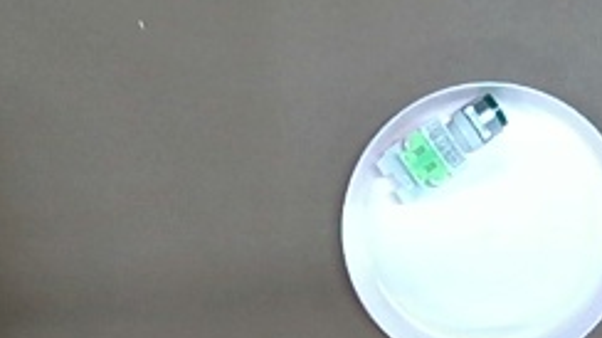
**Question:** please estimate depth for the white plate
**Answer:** 62.4 centimeters

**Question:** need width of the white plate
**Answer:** 18.7 centimeters

